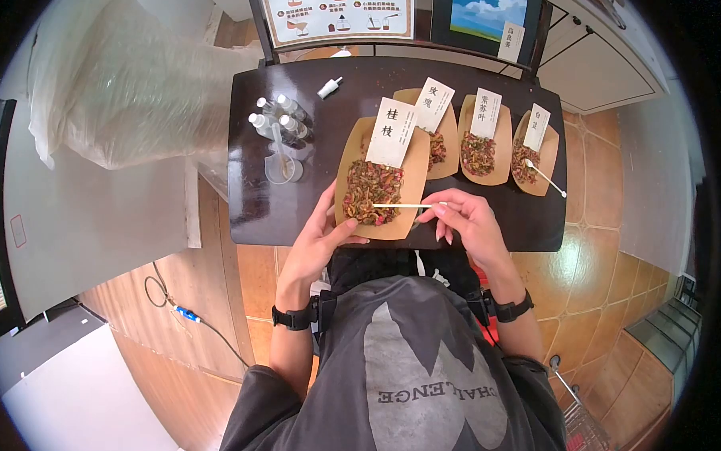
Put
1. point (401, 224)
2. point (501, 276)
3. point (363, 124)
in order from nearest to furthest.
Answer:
point (501, 276) < point (363, 124) < point (401, 224)

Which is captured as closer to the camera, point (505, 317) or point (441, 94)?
point (505, 317)

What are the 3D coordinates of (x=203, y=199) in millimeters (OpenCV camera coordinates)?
(-796, -143, 1053)

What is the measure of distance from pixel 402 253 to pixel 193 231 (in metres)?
1.14

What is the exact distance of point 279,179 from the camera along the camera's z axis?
1.353 ft

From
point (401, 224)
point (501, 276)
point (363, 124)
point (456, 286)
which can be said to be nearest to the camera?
point (501, 276)

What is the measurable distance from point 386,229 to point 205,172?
1054mm

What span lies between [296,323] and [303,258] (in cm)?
10.5

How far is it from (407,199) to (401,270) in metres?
0.16

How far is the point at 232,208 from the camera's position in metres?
0.46

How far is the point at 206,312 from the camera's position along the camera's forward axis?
1175mm

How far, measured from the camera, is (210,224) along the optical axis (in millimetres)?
1072

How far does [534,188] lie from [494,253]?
25.5 cm

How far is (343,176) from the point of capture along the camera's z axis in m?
0.33

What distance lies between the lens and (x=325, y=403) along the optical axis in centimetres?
21.2

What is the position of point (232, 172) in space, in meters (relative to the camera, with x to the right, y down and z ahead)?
(-0.264, -0.115, 0.453)

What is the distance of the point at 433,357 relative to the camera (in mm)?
236

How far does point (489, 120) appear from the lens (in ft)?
1.32

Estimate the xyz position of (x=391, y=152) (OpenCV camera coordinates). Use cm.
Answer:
(4.5, -10.5, 33.9)

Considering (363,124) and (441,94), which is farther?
(441,94)

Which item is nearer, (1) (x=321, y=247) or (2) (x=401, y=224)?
(1) (x=321, y=247)

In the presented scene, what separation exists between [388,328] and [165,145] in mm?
632

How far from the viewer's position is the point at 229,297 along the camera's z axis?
1.15 m
